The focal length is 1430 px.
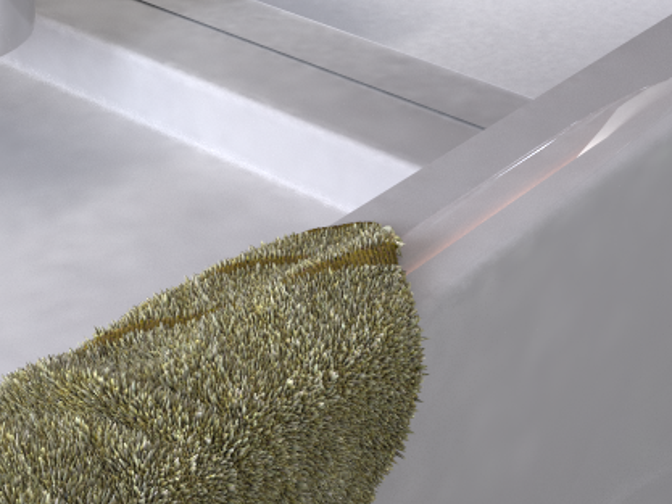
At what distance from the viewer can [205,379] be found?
3.53 ft

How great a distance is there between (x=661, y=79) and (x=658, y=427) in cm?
40

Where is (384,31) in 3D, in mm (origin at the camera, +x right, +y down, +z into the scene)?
(77, -352, 2284)

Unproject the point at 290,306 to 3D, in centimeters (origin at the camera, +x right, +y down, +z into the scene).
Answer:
(-4, 4, 115)

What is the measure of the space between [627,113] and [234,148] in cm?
101

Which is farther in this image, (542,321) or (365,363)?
(542,321)

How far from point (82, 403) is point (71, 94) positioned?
1.64 metres

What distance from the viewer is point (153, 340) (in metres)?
1.15

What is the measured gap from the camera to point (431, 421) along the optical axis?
1266 mm

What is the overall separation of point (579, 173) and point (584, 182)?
2cm

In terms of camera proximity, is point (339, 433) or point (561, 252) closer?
point (339, 433)

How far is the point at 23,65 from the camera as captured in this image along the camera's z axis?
8.84 feet

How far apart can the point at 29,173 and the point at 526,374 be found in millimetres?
1231

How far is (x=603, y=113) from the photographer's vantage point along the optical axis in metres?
1.51

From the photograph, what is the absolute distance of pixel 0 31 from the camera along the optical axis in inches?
85.3

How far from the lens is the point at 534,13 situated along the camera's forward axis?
81.8 inches

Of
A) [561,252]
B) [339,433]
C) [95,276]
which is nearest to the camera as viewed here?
[339,433]

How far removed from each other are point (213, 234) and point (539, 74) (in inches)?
21.8

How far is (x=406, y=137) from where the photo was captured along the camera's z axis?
7.28ft

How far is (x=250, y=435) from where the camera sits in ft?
3.40

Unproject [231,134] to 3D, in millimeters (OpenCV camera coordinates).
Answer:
(-174, -195, 2384)

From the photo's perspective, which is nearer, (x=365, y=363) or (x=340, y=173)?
(x=365, y=363)

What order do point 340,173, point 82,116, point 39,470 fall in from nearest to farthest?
point 39,470 → point 340,173 → point 82,116
